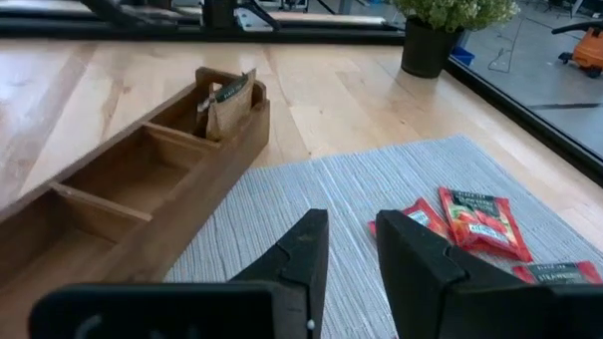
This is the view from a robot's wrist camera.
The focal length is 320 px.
To point right at the red strawberry sachet seen at (483,227), I need to shift five inches right and three inches down.
The red strawberry sachet seen at (483,227) lies ahead of the gripper tips, along the gripper axis, by five inches.
